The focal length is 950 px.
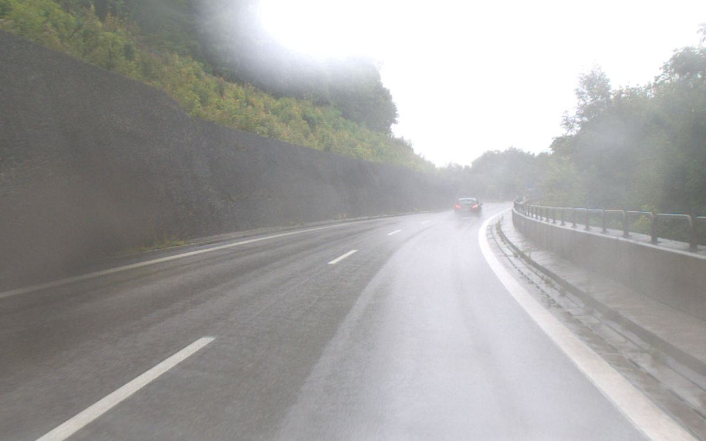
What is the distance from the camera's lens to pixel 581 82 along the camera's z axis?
52.6m

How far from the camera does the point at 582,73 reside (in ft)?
175

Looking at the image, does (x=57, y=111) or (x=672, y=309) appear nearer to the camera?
(x=672, y=309)

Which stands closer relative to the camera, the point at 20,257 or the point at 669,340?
the point at 669,340

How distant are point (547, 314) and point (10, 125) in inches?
511

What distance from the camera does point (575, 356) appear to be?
30.9ft

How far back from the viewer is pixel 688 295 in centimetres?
1117

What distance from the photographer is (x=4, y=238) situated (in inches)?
730

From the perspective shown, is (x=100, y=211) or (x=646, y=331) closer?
(x=646, y=331)

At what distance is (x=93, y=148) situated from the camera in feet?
82.5

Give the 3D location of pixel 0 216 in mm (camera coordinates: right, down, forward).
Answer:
(-6761, -75, 18807)

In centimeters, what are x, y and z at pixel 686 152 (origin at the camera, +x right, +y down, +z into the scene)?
(885, -172, 2460)

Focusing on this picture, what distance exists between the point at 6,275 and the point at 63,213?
4.86 meters

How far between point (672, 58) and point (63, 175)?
1583 centimetres

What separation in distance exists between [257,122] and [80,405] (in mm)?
51836

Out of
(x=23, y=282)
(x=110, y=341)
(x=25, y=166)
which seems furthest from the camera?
(x=25, y=166)

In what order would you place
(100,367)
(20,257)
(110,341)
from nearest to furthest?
(100,367) → (110,341) → (20,257)

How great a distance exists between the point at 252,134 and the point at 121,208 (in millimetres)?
23646

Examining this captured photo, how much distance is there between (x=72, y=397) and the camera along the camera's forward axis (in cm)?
743

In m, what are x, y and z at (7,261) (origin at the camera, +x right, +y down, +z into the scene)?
(-6.47, 0.72, 18.37)

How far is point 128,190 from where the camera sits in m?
26.5

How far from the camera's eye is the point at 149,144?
30.0m

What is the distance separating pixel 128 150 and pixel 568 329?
19075 mm
